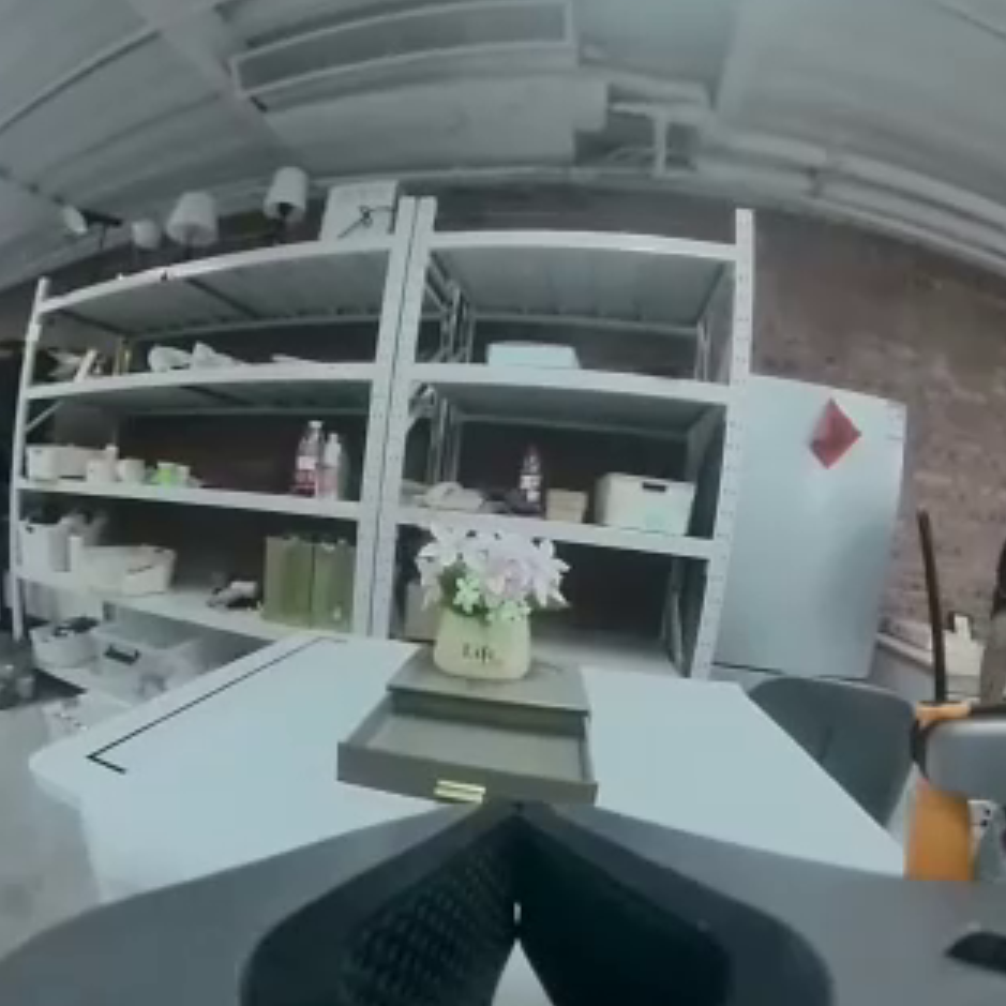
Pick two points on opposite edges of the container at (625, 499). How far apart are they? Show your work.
Physical span ~ 26.8 cm
Edge pixels: (594, 497), (690, 510)
Span in pixels = sqrt((690 - 594)**2 + (510 - 497)**2) = 97 px
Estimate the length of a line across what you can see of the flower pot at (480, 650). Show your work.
Physical span ~ 11.6 cm
Edge pixels: (436, 640), (529, 653)
Span in pixels = sqrt((529 - 436)**2 + (653 - 640)**2) = 94 px
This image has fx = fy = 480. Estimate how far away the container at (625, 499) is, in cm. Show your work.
Distance from the camera = focal length * physical span / span in pixels = 480 * 26.8 / 97 = 132.6 cm
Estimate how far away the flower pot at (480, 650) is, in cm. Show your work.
Distance from the camera = focal length * physical span / span in pixels = 480 * 11.6 / 94 = 59.2 cm
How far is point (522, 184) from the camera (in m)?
1.82
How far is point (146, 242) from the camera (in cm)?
158.4
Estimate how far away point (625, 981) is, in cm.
6.5
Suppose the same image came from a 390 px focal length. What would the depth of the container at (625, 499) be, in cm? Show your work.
Distance from the camera = focal length * physical span / span in pixels = 390 * 26.8 / 97 = 107.8 cm
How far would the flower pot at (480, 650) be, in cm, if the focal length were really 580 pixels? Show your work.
Distance from the camera = focal length * physical span / span in pixels = 580 * 11.6 / 94 = 71.6 cm
